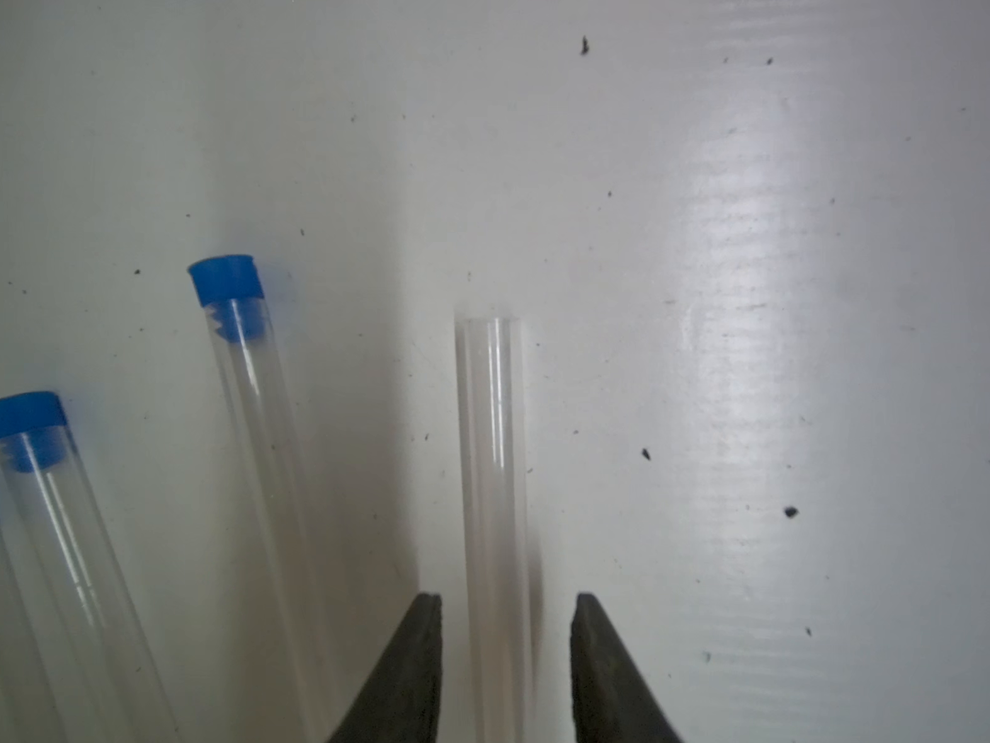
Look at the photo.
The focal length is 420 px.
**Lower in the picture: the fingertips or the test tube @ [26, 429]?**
The fingertips

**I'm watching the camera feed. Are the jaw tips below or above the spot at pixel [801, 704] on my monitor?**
Above

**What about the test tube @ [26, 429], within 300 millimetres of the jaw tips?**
Yes

